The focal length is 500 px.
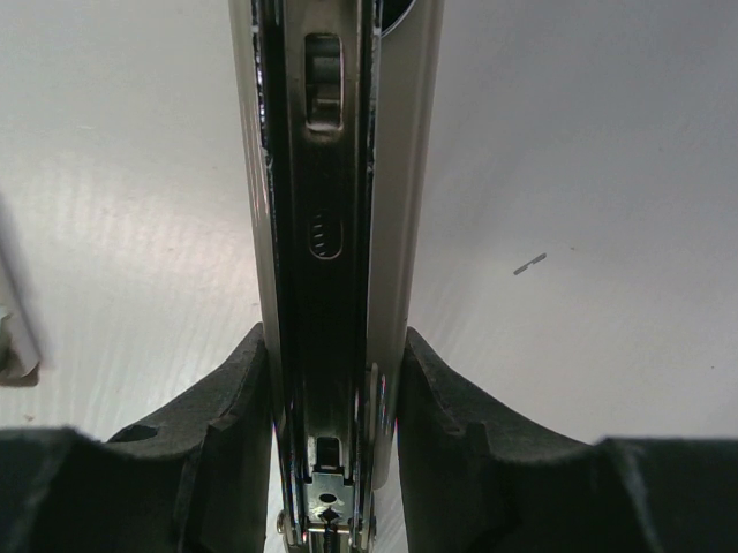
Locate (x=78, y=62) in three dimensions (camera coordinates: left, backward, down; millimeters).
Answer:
(89, -146, -65)

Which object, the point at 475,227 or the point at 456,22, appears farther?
the point at 475,227

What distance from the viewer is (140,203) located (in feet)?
0.544

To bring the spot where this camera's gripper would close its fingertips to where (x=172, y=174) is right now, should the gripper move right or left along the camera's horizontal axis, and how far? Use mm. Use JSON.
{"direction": "left", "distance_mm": 56}

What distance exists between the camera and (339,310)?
0.103 metres

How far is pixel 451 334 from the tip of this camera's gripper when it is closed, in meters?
0.056

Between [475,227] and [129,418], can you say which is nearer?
[475,227]

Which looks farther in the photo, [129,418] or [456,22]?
[129,418]

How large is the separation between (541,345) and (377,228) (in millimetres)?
121

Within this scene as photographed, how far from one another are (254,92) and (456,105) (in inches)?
3.46

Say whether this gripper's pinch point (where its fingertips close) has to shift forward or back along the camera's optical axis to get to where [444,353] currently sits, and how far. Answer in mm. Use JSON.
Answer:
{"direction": "forward", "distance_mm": 43}

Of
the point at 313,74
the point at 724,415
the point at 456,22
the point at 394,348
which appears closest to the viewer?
the point at 313,74

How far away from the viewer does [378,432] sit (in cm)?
11.7

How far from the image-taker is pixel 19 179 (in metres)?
0.162

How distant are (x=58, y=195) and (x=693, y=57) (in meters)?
0.204

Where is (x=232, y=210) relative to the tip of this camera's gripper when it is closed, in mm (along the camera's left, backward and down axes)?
(37, -18, -40)

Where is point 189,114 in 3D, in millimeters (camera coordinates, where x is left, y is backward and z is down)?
(56, -153, -51)

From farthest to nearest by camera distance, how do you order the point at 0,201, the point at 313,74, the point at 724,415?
1. the point at 724,415
2. the point at 0,201
3. the point at 313,74

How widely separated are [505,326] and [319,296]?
0.106 m

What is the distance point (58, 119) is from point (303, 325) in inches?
4.56

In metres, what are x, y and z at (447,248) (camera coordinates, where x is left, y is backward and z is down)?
(-0.027, -0.173, -0.010)

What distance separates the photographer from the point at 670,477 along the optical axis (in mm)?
33

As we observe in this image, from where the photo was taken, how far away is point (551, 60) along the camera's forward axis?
146 mm

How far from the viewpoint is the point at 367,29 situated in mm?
77

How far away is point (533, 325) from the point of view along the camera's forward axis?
187 millimetres

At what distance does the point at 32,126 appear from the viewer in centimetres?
15.4

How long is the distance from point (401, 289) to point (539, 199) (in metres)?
0.083
